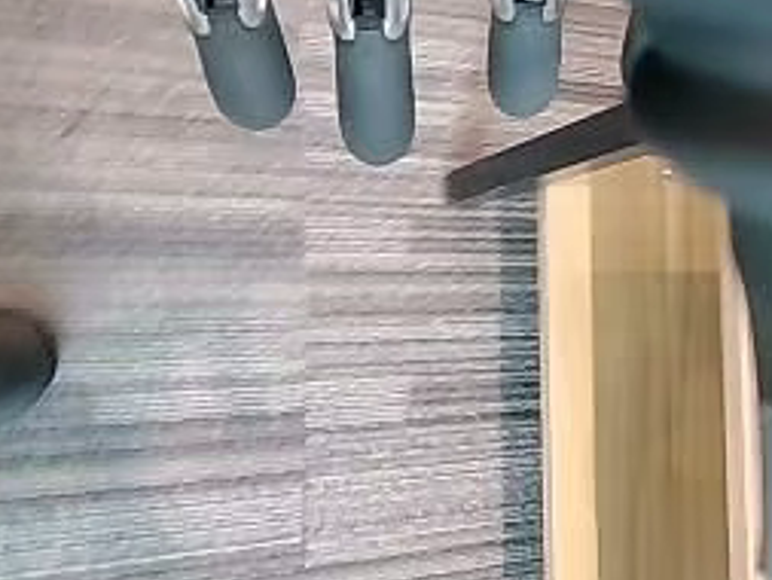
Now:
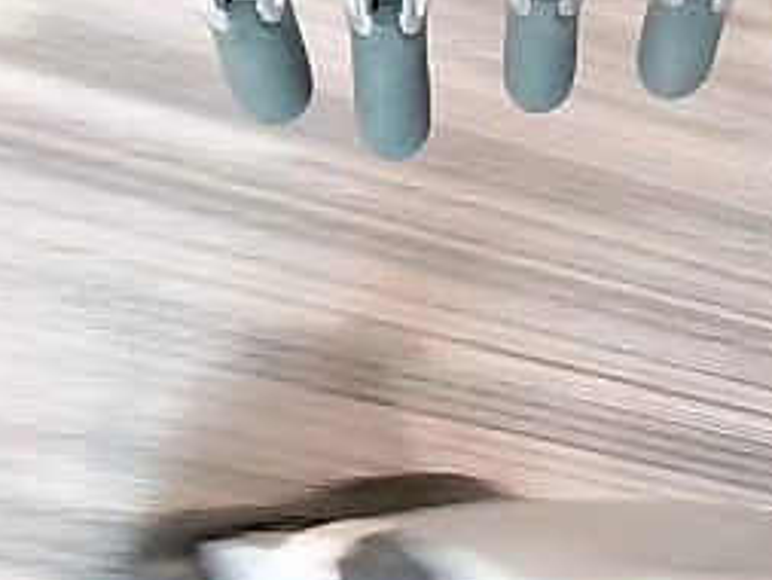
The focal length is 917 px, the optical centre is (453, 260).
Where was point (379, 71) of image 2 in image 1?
moved
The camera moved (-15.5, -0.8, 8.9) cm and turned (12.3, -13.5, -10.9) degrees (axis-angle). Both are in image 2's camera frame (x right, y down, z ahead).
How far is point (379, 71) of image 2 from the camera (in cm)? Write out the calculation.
Same point in image 1: it moved, so can't triangulate
Depth by eye ≈ 15.2 cm
